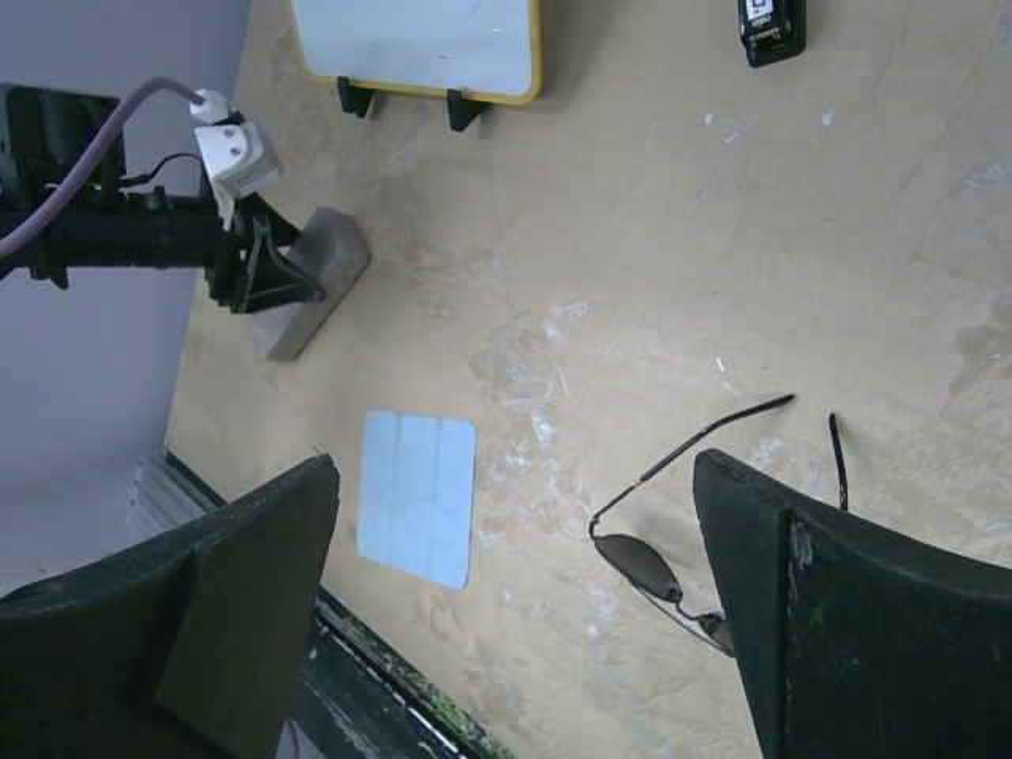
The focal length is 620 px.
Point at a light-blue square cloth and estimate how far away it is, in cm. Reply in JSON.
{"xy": [416, 505], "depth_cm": 53.9}
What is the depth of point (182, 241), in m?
0.474
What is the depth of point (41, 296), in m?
0.689
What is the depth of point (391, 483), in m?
0.559
